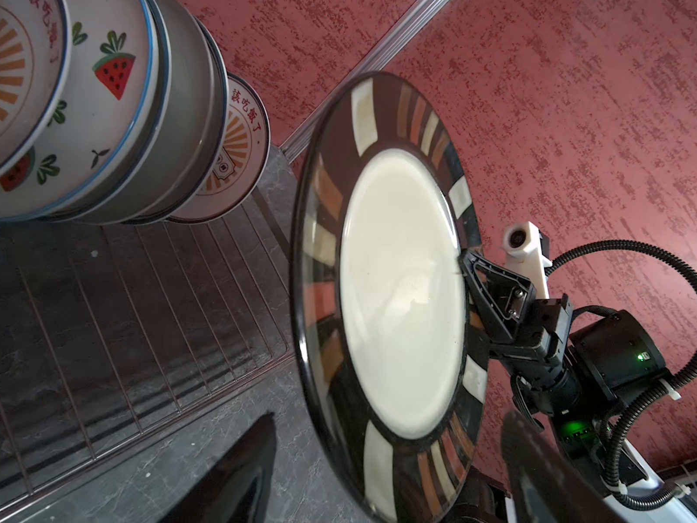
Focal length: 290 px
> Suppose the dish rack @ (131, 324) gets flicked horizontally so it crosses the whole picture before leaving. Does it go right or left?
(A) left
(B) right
B
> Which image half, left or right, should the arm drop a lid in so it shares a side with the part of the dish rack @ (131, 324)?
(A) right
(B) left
B
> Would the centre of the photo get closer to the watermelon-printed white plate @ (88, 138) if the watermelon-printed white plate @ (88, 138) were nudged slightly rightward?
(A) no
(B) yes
B
